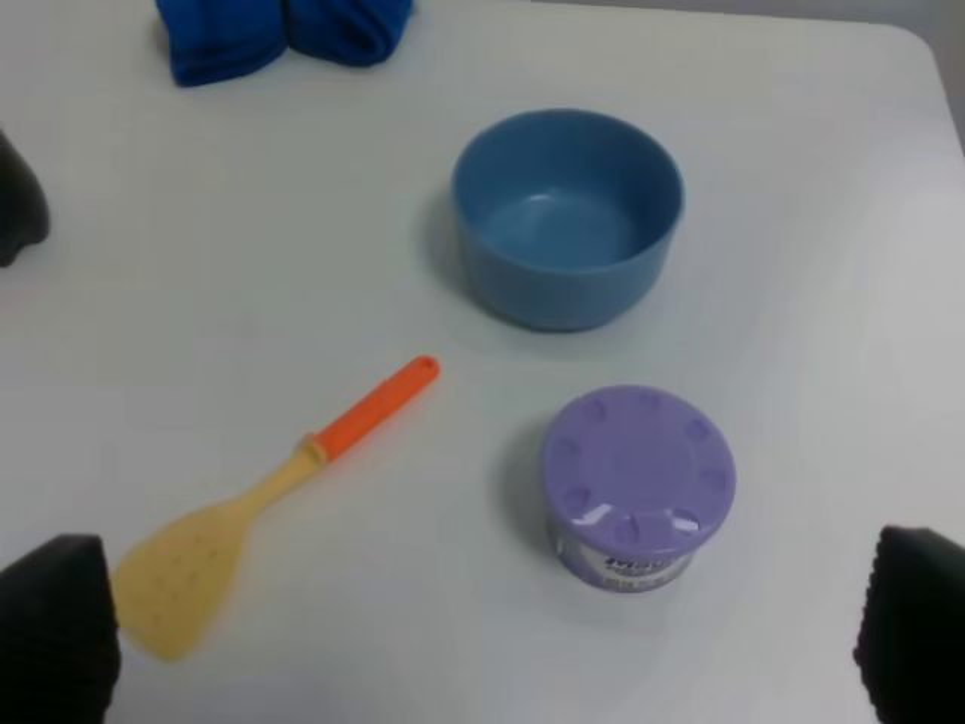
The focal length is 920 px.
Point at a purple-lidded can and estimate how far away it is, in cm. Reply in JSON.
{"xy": [635, 486], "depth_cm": 35.1}
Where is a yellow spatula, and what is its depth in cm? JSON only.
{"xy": [272, 489], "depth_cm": 40.3}
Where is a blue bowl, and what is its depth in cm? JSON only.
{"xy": [567, 213], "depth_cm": 50.1}
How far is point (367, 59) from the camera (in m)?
0.575
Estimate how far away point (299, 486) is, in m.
0.411
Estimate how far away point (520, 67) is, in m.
0.593
